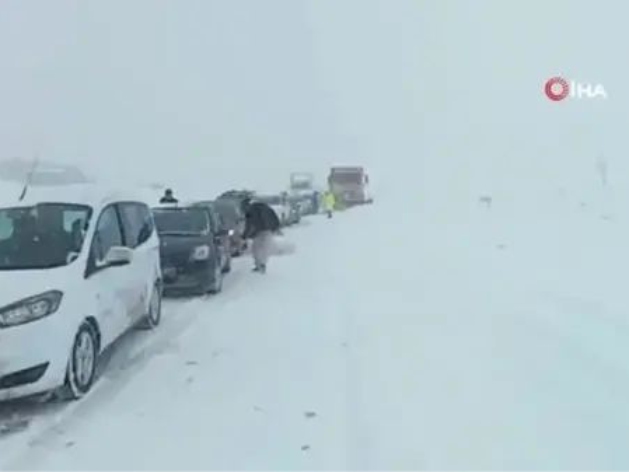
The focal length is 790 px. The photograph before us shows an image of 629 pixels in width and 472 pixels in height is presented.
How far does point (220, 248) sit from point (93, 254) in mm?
5867

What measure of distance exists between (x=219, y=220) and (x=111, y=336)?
690cm

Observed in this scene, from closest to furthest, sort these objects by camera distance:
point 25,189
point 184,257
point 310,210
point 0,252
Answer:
point 0,252 → point 25,189 → point 184,257 → point 310,210

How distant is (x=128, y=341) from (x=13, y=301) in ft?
8.09

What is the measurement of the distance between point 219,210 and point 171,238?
484cm

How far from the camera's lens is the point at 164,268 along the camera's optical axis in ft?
31.6

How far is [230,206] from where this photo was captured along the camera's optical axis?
15.5 meters

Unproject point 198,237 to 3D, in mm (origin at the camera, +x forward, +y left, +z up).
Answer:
(9998, 1474, -18)

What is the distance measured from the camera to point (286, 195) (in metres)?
23.2

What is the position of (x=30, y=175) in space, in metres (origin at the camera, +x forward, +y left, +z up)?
(7.14, 2.59, 0.55)

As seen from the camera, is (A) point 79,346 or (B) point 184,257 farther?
(B) point 184,257

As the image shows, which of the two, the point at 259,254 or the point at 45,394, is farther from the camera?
the point at 259,254

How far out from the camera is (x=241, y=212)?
1522 centimetres

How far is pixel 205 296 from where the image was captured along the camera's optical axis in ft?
32.0

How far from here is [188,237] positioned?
9.99m

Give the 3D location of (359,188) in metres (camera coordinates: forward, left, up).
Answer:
(34.00, -1.91, 2.04)

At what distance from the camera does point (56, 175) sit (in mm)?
7223

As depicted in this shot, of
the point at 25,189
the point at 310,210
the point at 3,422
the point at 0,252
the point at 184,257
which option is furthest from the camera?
the point at 310,210

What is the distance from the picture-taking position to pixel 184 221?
415 inches

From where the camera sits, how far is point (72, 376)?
191 inches

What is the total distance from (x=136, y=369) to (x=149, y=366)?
11cm

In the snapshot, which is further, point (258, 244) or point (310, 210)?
point (310, 210)

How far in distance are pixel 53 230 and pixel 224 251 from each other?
639 cm
